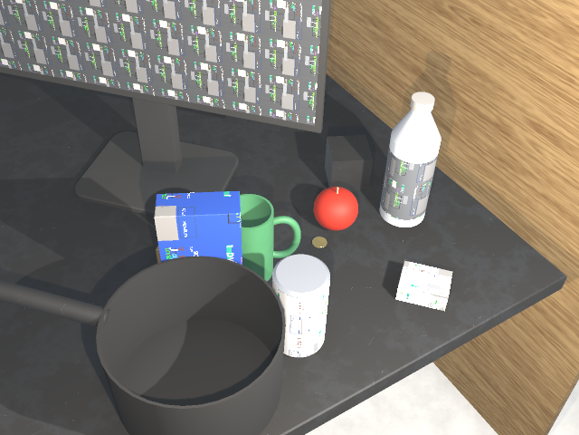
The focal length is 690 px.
The monitor at pixel 169,71 lies at roughly 928 millimeters from the camera.
The z-distance from the camera to the can at pixel 302,302 is 763 millimeters.
Comparing how far the point at 74,49 and the point at 92,91 are from the camera, the farther is the point at 92,91.
From the viewpoint of this photo, the pot at pixel 184,345 is 846 millimeters away.
